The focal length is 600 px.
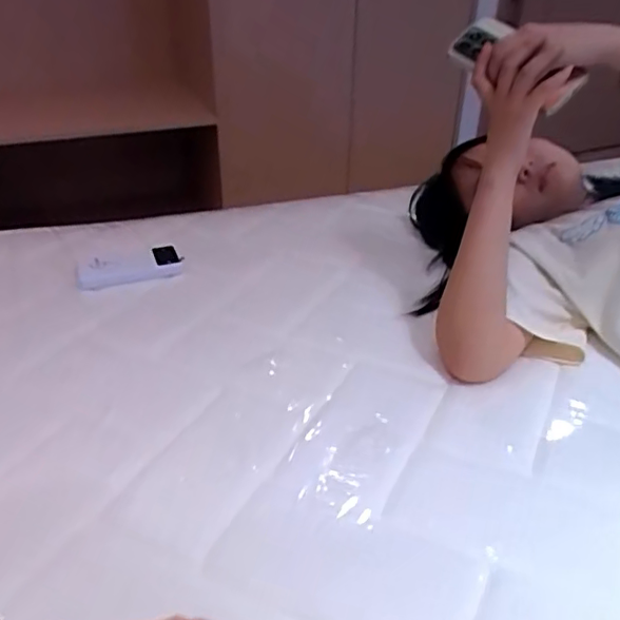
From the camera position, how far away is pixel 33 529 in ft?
1.686

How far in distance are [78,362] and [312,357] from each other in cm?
27.8

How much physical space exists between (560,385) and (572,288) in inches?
5.93

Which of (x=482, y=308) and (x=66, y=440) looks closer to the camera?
(x=66, y=440)

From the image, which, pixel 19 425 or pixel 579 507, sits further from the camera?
pixel 19 425

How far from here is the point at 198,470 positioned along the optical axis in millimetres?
561

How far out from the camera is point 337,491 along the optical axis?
0.533m

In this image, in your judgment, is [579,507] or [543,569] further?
[579,507]

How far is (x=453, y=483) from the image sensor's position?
55.6cm

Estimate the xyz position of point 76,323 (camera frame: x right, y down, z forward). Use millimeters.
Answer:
(-306, 17, 785)

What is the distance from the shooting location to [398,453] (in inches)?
22.41

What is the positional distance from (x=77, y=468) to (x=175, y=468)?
9.2cm

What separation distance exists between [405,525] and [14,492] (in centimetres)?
35.0

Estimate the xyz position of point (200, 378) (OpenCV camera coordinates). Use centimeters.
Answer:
(-12.6, 7.8, 69.0)

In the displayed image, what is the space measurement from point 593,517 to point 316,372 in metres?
0.311

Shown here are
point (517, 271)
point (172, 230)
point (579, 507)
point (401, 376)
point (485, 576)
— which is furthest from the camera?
point (172, 230)

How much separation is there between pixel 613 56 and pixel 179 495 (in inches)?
25.20

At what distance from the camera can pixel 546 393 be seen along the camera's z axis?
654 mm

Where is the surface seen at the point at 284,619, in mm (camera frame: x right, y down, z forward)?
(-19, 228, 441)

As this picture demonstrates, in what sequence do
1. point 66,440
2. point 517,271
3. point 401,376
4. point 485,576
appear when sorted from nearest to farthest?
point 485,576, point 66,440, point 401,376, point 517,271

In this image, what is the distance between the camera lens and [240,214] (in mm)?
1133

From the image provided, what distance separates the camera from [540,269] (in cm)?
76.5

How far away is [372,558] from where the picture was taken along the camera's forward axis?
0.487 m
